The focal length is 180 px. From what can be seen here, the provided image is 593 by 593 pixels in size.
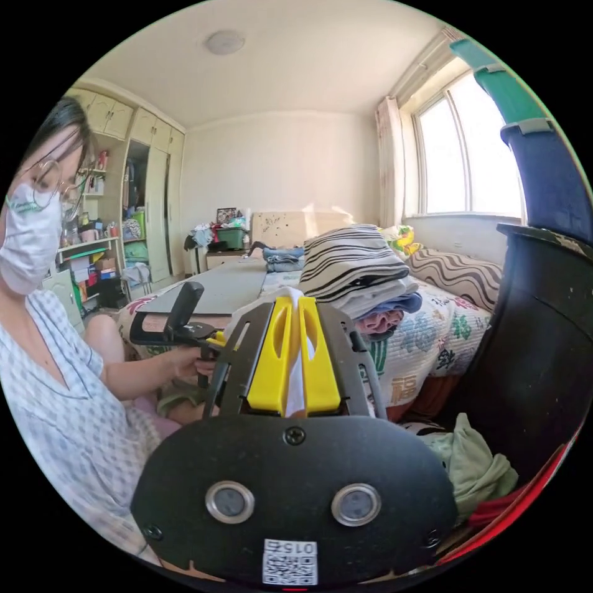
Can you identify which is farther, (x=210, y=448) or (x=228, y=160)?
(x=228, y=160)

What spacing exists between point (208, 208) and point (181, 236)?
0.864m

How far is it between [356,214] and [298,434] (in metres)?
3.657

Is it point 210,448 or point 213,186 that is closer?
point 210,448

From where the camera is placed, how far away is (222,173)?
2.871 meters

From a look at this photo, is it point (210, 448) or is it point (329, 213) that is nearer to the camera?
point (210, 448)

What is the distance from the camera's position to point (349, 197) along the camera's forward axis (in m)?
3.006

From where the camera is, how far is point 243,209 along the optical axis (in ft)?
10.230

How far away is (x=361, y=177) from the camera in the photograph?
9.297 feet

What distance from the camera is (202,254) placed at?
2.779 metres

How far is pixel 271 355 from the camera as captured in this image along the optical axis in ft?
0.250

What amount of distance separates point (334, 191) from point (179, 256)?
11.248ft

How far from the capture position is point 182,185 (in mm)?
2891

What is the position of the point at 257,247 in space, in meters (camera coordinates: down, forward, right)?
(-0.736, 2.585, -0.592)

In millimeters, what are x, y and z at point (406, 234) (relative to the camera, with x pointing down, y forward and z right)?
(-545, 1337, 966)

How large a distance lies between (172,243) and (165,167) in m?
1.588

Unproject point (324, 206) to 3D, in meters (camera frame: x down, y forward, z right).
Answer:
(-1.711, 3.095, 0.536)

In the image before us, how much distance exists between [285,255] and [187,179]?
3473 millimetres

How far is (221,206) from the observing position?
10.209 ft

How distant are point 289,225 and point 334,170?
1.406m

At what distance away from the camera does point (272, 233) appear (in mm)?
3147
